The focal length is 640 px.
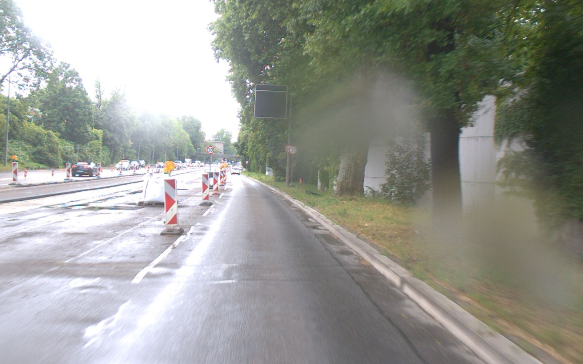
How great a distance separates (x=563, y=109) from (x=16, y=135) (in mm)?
74180

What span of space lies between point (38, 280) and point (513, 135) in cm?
1376

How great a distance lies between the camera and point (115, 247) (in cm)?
1191

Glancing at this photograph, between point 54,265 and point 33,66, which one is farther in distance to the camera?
point 33,66

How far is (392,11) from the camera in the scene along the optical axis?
12252mm

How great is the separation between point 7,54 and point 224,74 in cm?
1875

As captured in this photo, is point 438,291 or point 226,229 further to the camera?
point 226,229

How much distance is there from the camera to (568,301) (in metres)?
6.87

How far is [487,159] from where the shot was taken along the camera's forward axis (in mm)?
21898

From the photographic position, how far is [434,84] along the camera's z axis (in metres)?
11.9

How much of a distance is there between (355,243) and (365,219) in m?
4.05

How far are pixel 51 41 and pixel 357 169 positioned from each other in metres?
41.9

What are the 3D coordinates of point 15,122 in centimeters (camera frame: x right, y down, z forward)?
(-3257, -671, 7444)

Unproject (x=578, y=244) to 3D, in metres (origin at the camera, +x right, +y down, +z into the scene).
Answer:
(5.96, 1.24, 13.33)

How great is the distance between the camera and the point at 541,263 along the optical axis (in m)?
10.2

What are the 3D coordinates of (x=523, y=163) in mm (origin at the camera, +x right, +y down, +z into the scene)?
(6323, -470, 17422)

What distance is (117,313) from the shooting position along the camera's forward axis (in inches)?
266

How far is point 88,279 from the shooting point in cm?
858

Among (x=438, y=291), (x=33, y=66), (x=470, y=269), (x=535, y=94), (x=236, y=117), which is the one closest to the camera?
(x=438, y=291)

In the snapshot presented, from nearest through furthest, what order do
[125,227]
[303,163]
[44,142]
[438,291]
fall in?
[438,291]
[125,227]
[303,163]
[44,142]

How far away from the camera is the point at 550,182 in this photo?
1442 centimetres

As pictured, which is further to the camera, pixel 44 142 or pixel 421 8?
pixel 44 142

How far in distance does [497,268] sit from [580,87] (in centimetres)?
646
